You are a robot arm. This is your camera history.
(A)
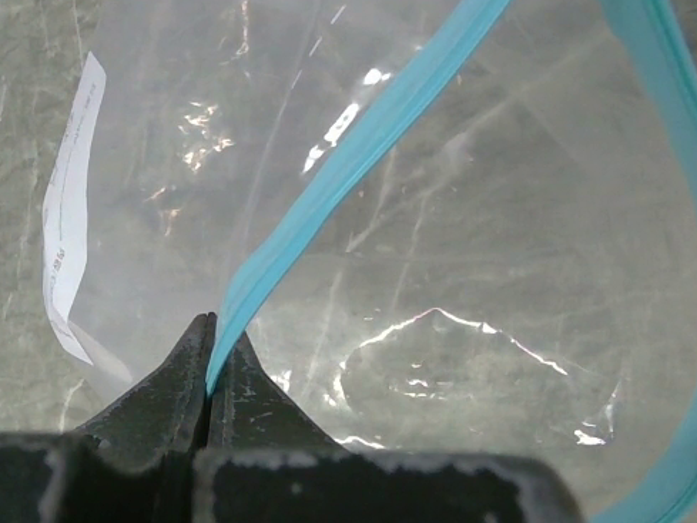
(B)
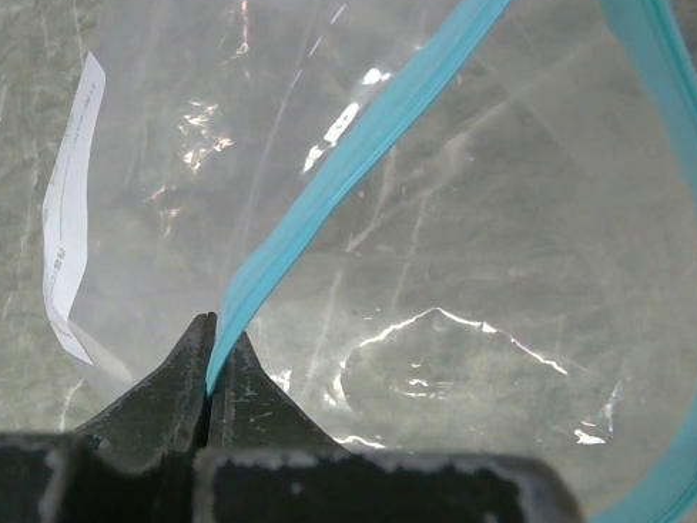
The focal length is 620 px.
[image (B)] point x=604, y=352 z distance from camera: 0.291 m
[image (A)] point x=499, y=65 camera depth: 0.278 m
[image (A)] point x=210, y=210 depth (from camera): 0.322 m
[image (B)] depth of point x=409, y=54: 0.287 m
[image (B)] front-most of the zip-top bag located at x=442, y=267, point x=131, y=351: the zip-top bag located at x=442, y=267
